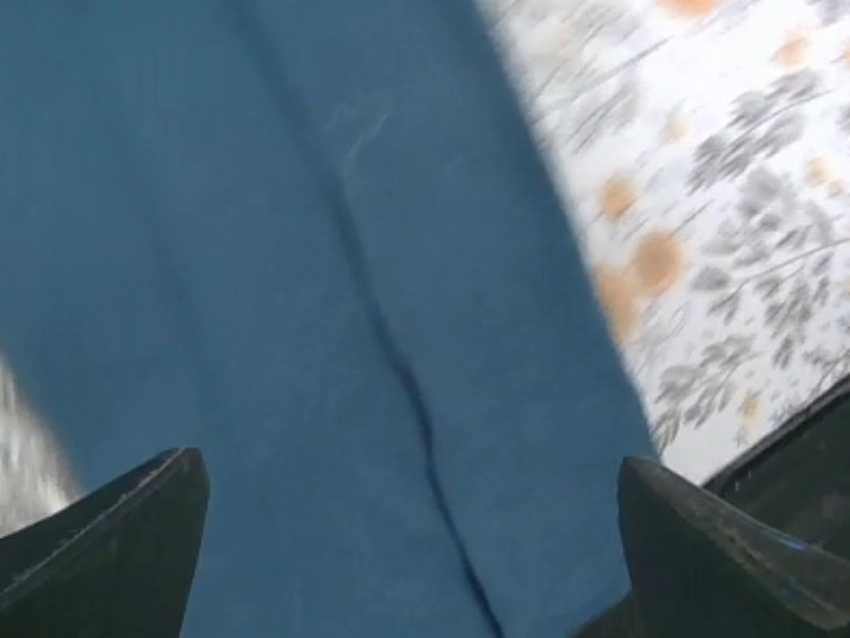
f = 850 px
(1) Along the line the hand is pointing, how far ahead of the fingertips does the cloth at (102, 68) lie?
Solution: approximately 17.8 cm
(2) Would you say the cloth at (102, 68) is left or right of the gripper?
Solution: left
